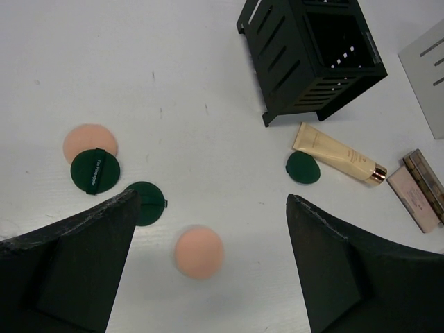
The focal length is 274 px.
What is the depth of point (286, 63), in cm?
33.5
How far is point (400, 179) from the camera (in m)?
0.441
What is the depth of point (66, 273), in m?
0.084
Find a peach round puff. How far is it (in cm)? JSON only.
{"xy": [199, 252], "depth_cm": 32.8}
